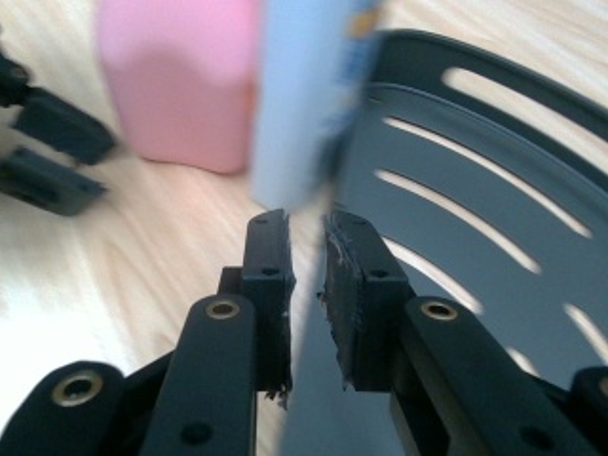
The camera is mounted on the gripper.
What's the camera depth reading for pixel (388,204)? Give it in mm.

213 mm

What's the distance from my viewpoint to the pink bottle at (177,76)? Give it in mm.

156 mm

Distance from the pink bottle at (177,76) to pixel (86,318)? Give it in mm.

104 mm

In this picture, how far from the camera is the slim bottle at (301,94)? Give it in mm.

137 mm

How far is the slim bottle at (301,94) away from pixel (189,209)? Give it in mm.

87 mm

Depth reading at pixel (247,206)? Give it in mm.

201 mm

For this image, determine the depth of pixel (227,312). Give it in mm.

72 mm

